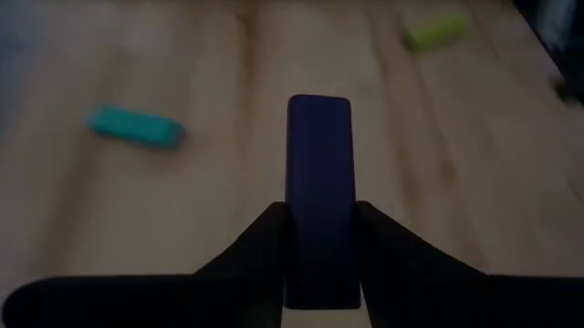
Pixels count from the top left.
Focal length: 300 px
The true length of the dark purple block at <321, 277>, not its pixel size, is 71 millimetres.
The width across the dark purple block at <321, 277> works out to 22 millimetres.
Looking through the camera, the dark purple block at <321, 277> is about 86 millimetres away.
